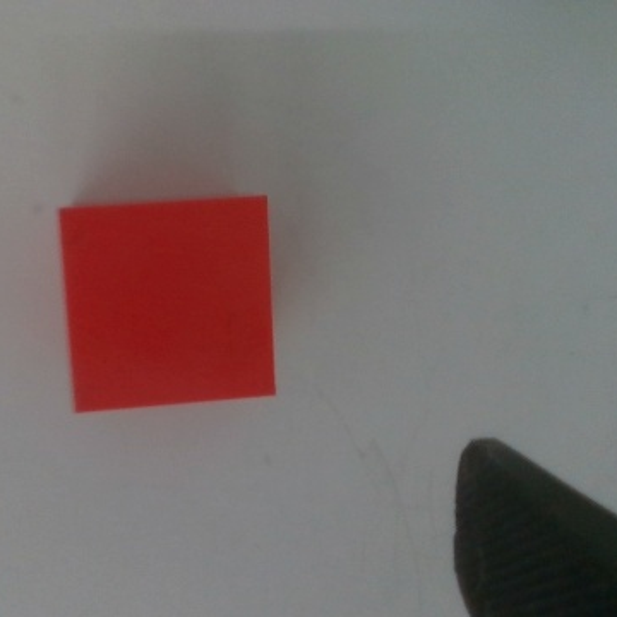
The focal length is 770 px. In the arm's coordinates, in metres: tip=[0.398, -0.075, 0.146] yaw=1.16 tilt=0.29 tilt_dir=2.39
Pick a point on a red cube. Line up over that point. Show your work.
Red cube: at (167, 300)
Where the gripper would land: (197, 402)
Offset right in the image: about -0.005 m
Offset up in the image: about 0.025 m
Image right, in the arm's axes = (cos(yaw), sin(yaw)) = (cos(1.16), sin(1.16)) = (0.399, 0.917)
Image up, in the arm's axes = (-sin(yaw), cos(yaw)) = (-0.917, 0.399)
Move = offset right * image right + offset up * image up = -0.005 * (0.399, 0.917) + 0.025 * (-0.917, 0.399) = (-0.025, 0.005) m
Goal = tip + move = (0.398, -0.075) + (-0.025, 0.005) = (0.373, -0.070) m
Distance to move = sqrt((-0.025)^2 + 0.005^2) = 0.025 m
Lined up before the move (within 0.02 m)? 0.025 >= 0.02, so no
